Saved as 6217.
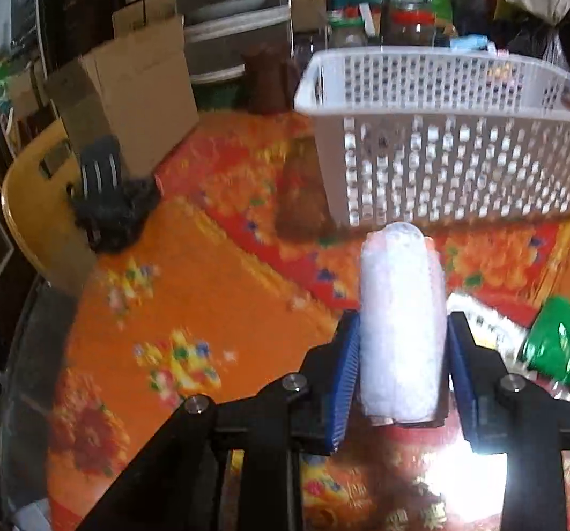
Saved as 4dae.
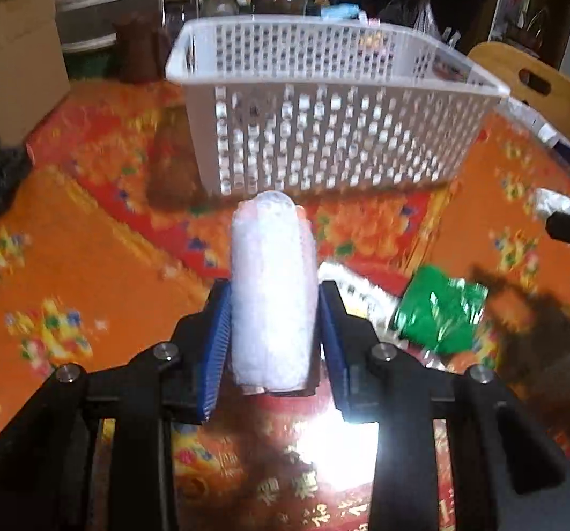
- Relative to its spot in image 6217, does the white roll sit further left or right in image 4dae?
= left
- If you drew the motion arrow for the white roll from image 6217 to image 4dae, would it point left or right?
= left
